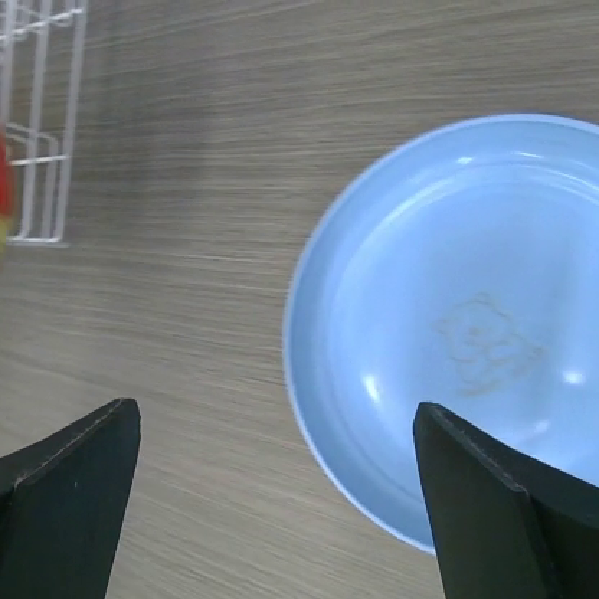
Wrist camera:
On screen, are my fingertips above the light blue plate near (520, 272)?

no

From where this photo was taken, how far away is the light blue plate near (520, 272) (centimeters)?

25.8

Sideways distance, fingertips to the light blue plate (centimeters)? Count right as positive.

11.0

